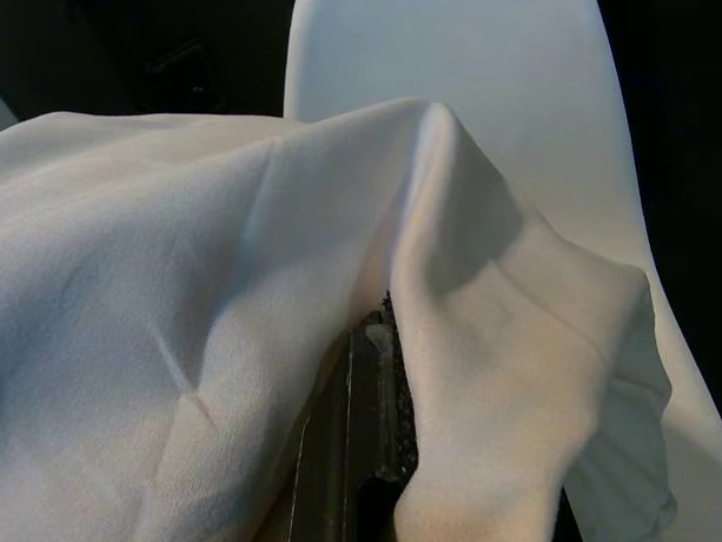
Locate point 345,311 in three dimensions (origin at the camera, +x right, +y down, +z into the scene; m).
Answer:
(-0.003, 0.008, 0.091)

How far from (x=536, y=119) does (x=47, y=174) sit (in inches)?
16.98

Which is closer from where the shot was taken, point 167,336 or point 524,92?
point 167,336

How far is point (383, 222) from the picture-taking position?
0.107 m

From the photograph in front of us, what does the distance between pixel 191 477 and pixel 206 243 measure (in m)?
0.038

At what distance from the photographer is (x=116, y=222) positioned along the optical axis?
78mm

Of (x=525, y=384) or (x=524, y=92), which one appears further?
(x=524, y=92)

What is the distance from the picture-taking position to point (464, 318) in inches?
3.36

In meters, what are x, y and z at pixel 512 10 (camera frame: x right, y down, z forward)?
(0.130, -0.225, 0.404)

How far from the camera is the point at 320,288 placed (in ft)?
0.299

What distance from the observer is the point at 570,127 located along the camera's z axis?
0.443m

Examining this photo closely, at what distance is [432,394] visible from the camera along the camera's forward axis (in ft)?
0.228

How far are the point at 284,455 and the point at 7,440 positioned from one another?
0.041 meters

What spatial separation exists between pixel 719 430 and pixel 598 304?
0.433 meters

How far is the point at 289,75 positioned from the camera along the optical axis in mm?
440

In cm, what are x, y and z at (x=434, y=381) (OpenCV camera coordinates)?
(1.1, 1.6, 7.1)

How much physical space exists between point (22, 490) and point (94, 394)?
0.050 ft

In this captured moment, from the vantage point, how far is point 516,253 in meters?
0.113

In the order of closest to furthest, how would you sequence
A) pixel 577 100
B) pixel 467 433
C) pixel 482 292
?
pixel 467 433 → pixel 482 292 → pixel 577 100

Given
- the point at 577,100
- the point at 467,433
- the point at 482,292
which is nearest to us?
the point at 467,433

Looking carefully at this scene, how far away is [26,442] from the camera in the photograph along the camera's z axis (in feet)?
0.227

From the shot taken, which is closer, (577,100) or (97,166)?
(97,166)
